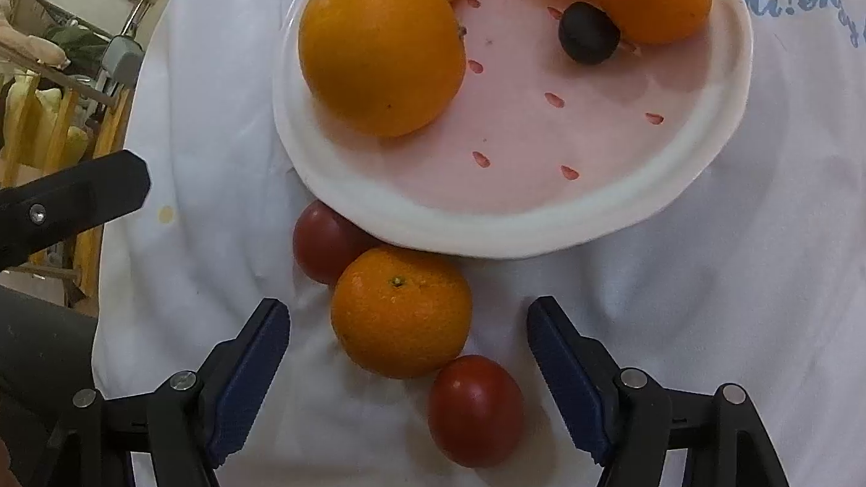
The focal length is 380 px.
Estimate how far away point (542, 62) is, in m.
0.136
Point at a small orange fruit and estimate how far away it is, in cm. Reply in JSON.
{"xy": [400, 306], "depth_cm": 10.8}
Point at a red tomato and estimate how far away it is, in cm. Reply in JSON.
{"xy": [476, 402], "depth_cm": 9.8}
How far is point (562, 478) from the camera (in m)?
0.095
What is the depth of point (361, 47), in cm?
10.6
